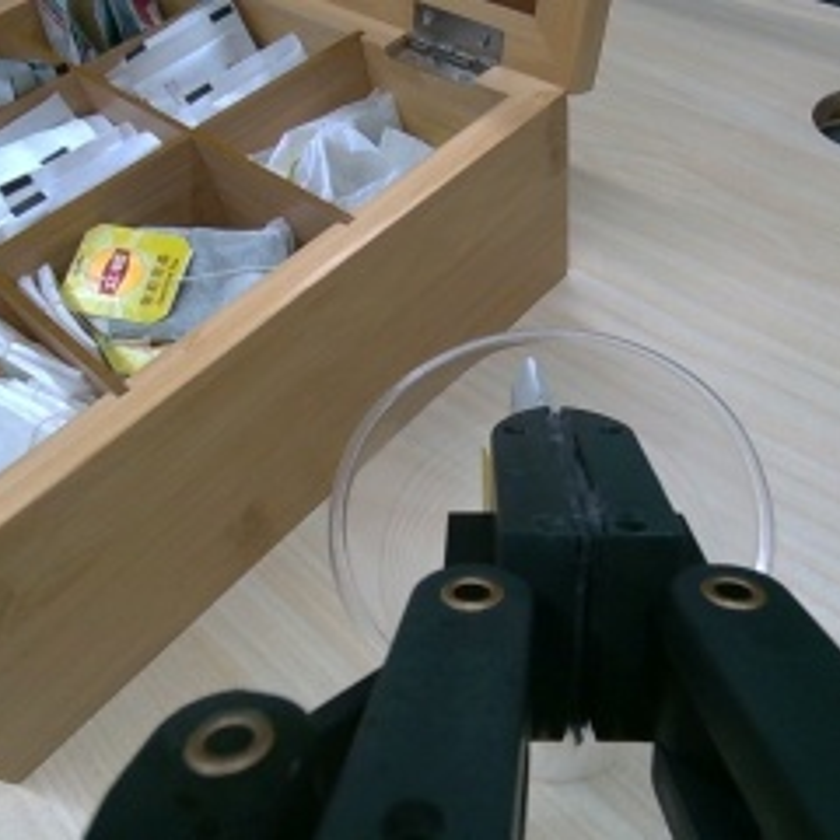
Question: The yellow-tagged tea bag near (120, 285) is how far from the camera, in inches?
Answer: 8.2 inches

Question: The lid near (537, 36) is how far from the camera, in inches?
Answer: 8.9 inches

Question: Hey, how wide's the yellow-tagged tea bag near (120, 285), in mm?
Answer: 32 millimeters

